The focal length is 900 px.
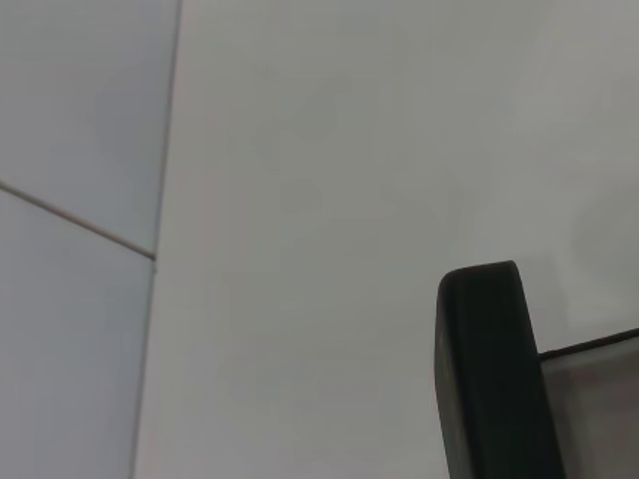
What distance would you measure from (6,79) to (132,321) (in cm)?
12.6

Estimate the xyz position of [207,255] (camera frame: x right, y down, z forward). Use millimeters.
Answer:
(-53, 7, 427)

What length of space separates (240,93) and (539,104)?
0.18 metres

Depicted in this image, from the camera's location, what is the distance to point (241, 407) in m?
0.38

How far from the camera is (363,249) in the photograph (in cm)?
36.3

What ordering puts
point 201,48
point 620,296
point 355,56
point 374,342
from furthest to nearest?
point 201,48
point 355,56
point 374,342
point 620,296

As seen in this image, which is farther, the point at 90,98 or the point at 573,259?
the point at 90,98

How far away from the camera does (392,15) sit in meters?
0.40

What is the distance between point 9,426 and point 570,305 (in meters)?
0.22

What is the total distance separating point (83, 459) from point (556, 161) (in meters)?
0.23

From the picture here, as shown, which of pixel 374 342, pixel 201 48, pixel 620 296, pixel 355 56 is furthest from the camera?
pixel 201 48

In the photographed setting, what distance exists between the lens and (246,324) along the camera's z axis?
0.39 metres

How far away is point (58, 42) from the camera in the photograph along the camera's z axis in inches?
17.45

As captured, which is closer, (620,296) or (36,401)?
(620,296)

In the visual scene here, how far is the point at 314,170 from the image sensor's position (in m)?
0.40

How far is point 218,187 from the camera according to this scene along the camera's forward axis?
0.44m

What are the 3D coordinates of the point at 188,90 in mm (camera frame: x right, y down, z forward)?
(-71, -81, 491)

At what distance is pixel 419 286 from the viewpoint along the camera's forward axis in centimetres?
33.7

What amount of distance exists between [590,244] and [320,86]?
0.17 metres

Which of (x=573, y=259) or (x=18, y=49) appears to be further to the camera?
(x=18, y=49)

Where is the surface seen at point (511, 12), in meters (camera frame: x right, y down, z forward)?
(0.074, -0.088, 0.358)

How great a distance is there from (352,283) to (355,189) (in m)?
0.04

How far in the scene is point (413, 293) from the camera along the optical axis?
33.8 cm
